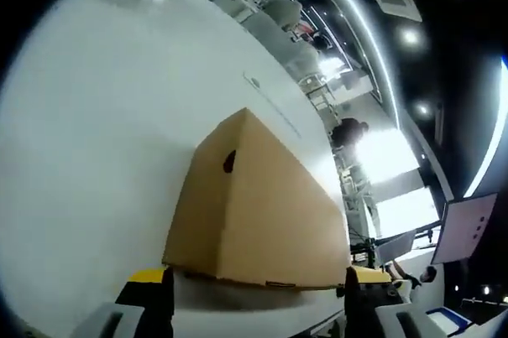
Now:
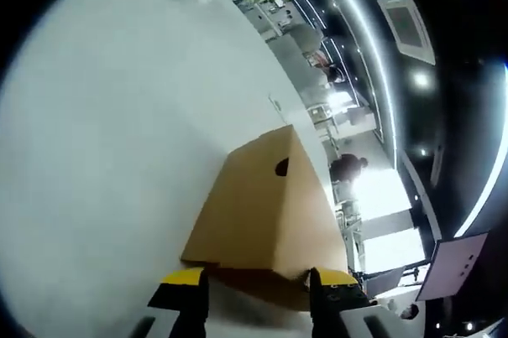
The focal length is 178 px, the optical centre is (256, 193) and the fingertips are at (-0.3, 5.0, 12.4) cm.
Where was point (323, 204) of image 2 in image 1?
[305, 186]
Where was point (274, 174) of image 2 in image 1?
[222, 171]
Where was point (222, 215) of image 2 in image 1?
[189, 214]
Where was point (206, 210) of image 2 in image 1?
[178, 211]
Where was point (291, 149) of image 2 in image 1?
[242, 138]
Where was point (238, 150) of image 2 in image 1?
[203, 143]
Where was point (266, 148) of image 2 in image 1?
[220, 139]
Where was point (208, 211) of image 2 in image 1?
[180, 212]
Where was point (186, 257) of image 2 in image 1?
[167, 259]
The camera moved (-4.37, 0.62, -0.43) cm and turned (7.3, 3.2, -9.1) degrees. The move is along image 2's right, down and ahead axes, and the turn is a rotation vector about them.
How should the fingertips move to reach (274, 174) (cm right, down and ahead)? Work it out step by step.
In image 1: (222, 171)
Lens distortion: small
Corrected for the turn = (222, 171) rotated by (-7.3, -3.2, 9.1) degrees = (214, 188)
Parallax in x = 214 - 274 = -60 px
Pixels from centre = 214 - 256 = -42 px
Depth = (focal length * move right - pixels from centre * move ahead) / parallax = (178 * (-4.37) - (-42) * (-0.43)) / (-60) = (-777.86 - 18.06) / (-60) = -795.92 / (-60) = 13.3 cm
Right of the camera = (x - centre x) * depth / focal length = (274 - 256) * 13.3 / 178 = 1.3 cm
Down from the camera = (y - centre y) * depth / focal length = (174 - 193) * 13.3 / 178 = -1.4 cm
Offset = (right, down, depth) - fingertips = (1.3, -1.4, 13.3) - (-0.3, 5.0, 12.4) = (1.6, -6.4, 0.9) cm
Is that point where the fingertips would close? no
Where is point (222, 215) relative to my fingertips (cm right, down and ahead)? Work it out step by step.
In image 1: (189, 214)
Lens distortion: too large to triangulate
Depth: about 14.5 cm
Right of the camera = (x - centre x) * depth / focal length = (222 - 256) * 14.5 / 178 = -2.8 cm
Down from the camera = (y - centre y) * depth / focal length = (215 - 193) * 14.5 / 178 = 1.8 cm
Offset = (right, down, depth) - fingertips = (-2.8, 1.8, 14.5) - (-0.3, 5.0, 12.4) = (-2.5, -3.2, 2.1) cm
Is that point where the fingertips would close? no
